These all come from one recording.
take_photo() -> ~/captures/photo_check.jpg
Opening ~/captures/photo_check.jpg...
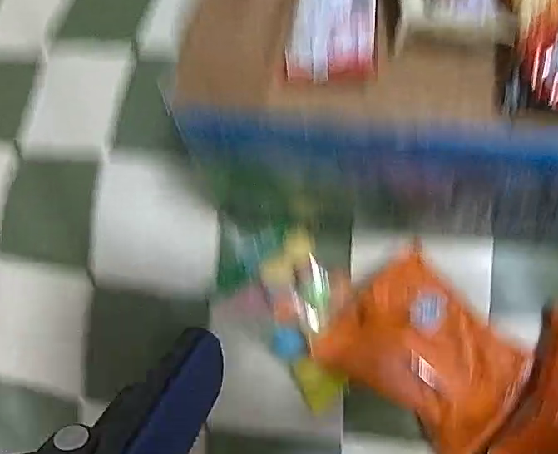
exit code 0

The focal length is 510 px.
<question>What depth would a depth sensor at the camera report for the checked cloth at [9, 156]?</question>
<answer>312 millimetres</answer>
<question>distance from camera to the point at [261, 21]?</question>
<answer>273 millimetres</answer>
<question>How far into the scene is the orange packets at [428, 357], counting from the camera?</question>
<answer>239 millimetres</answer>
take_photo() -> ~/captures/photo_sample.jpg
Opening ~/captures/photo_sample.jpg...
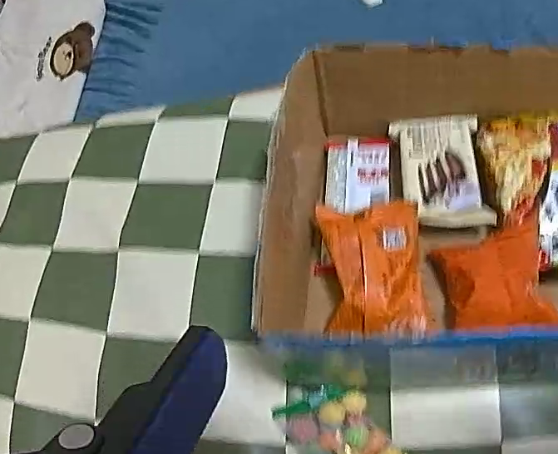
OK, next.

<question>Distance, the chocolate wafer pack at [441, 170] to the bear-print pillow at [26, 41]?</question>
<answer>1059 millimetres</answer>
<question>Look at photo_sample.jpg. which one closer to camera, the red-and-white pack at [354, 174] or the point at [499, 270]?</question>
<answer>the point at [499, 270]</answer>
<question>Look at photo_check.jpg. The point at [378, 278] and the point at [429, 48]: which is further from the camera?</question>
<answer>the point at [429, 48]</answer>
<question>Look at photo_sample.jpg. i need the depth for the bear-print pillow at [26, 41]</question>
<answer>1048 millimetres</answer>
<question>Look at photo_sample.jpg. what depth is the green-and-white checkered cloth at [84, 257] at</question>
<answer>436 millimetres</answer>
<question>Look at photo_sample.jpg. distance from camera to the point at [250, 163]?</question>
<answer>456 millimetres</answer>
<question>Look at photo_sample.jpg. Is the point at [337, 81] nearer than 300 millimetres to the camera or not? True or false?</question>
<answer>false</answer>
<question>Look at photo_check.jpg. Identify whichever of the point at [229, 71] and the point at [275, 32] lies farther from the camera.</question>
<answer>the point at [275, 32]</answer>
